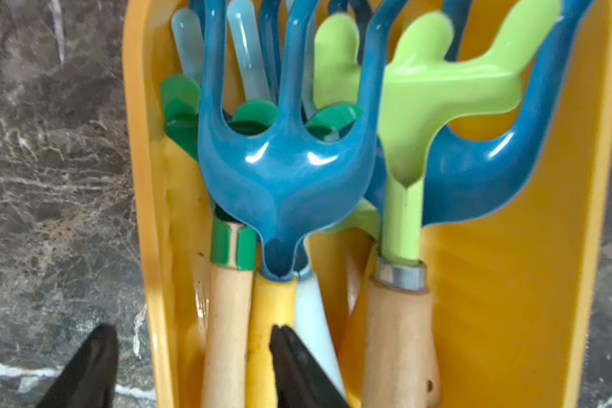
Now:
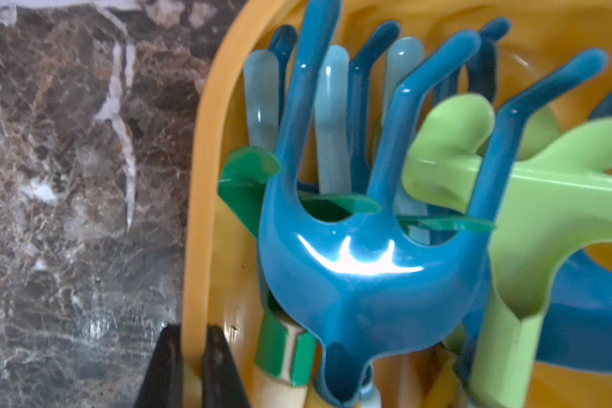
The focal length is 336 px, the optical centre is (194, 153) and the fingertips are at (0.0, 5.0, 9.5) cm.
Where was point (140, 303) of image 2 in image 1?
[84, 137]
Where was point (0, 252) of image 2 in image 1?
out of view
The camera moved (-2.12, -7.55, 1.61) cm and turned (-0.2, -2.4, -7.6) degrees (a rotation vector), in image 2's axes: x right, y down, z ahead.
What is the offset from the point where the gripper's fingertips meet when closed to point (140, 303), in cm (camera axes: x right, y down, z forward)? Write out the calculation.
Same point in image 1: (84, 137)
Lens distortion: small
Corrected for the turn = (84, 137) rotated by (0.2, 2.4, 7.6) degrees = (102, 123)
Parallax in y = 123 − 303 = -180 px
Pixels from centre = 123 − 153 = -30 px
Depth = (focal length × move down − pixels from centre × move ahead) / parallax = (336 × (-7.55) − (-30) × 1.61) / (-180) = (-2536.8 − (-48.3)) / (-180) = -2488.5 / (-180) = 13.8 cm
Right of the camera ≈ -2.2 cm
Down from the camera ≈ 5.8 cm
From the fingertips = (right, down, depth) − fingertips = (-2.2, 5.8, 13.8) − (0.0, 5.0, 9.5) = (-2.2, 0.8, 4.3) cm
Between the fingers? no
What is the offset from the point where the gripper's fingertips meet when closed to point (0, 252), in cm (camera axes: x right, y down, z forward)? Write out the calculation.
Same point in image 1: out of view, so can't triangulate
Depth by eye ≈ 14.1 cm
Right of the camera ≈ -8.1 cm
Down from the camera ≈ 3.9 cm
From the fingertips = (right, down, depth) − fingertips = (-8.1, 3.9, 14.1) − (0.0, 5.0, 9.5) = (-8.1, -1.1, 4.6) cm
Between the fingers? no
